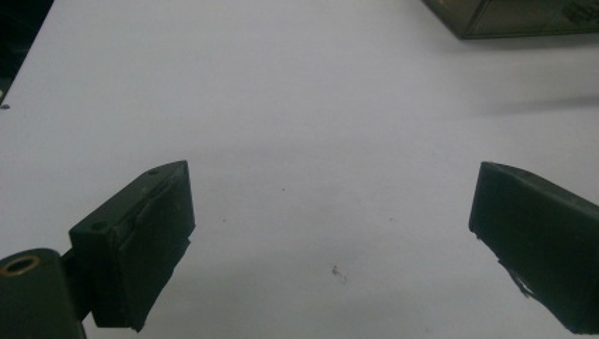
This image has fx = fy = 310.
For this image, determine the depth of point (19, 208). approx. 13.3 centimeters
How far into the scene is point (435, 305), counting from the camera? approx. 12.5 centimeters
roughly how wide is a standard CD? About 12 cm across
What depth does the camera see point (471, 110) at? approx. 20.7 centimeters
Guess how far the box at (509, 17) is from the lens. approx. 25.6 centimeters
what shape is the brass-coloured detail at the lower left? A ring
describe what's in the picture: Two dark gripper fingers are spread apart above a mostly empty pale surface with a few specks on it, and part of a dark-edged box-like object shows at the top right.
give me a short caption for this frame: Open gripper over a bare white surface
